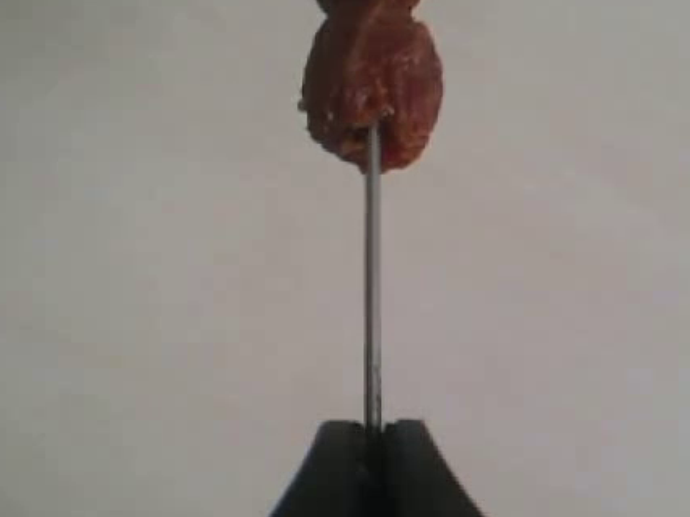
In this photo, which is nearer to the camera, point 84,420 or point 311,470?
point 311,470

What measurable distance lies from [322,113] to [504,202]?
132 millimetres

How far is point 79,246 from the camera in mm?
245

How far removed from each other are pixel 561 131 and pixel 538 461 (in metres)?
0.100

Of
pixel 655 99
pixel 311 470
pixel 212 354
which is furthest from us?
pixel 212 354

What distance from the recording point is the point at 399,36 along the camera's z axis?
4.32 inches

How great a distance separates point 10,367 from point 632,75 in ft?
0.680

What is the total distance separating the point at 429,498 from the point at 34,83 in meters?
0.195

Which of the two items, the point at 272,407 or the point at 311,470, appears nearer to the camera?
the point at 311,470

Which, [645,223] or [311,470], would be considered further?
[645,223]

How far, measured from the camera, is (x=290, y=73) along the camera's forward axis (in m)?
0.233

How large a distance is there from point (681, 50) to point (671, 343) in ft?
0.279

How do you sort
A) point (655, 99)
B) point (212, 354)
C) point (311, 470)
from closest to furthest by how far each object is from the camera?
point (311, 470)
point (655, 99)
point (212, 354)

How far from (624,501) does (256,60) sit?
0.174m

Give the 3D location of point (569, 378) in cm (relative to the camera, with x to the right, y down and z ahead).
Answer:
(6.8, 3.7, 24.0)

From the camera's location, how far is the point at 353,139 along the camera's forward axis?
11.3 centimetres

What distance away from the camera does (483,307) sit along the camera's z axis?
0.784 ft

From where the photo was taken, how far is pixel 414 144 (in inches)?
4.45

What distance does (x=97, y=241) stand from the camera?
0.803 ft

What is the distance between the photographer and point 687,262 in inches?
9.17

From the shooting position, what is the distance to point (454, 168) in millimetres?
233

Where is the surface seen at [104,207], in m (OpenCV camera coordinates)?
(-0.073, -0.015, 0.243)

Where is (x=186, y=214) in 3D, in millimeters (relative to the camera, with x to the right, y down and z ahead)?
(-48, -13, 241)
